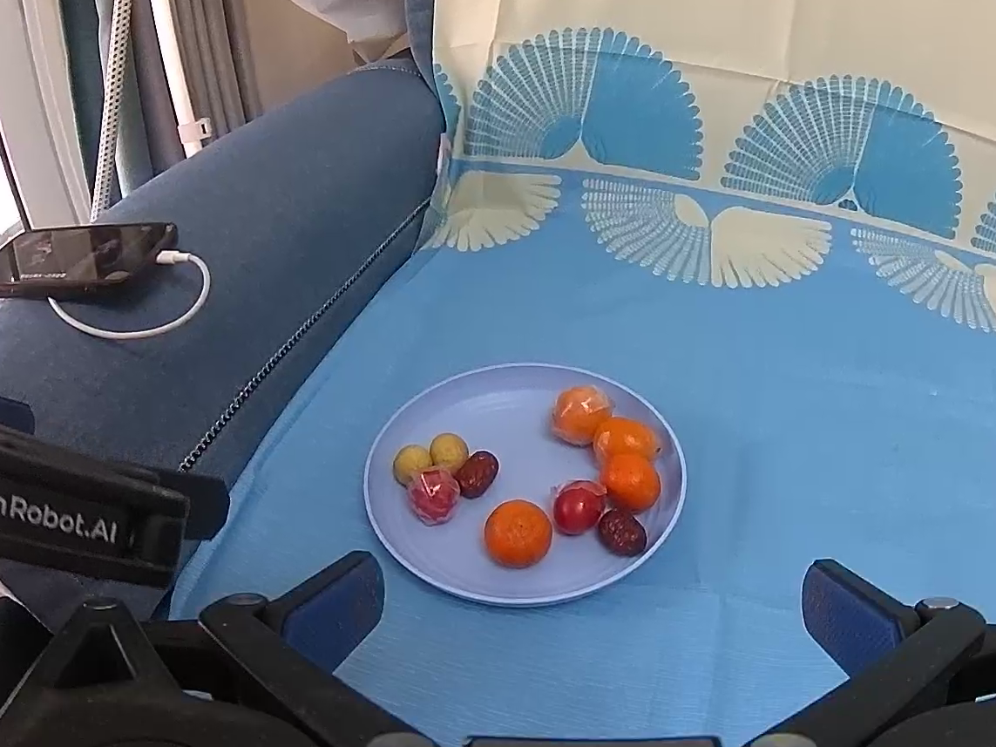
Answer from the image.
Q: To centre the phone in a zoomed-in view, which direction should the view window pan, right or left?
A: left
Q: Pushed sideways the long way to the frame's border, which border does the phone hit, left or right?
A: right
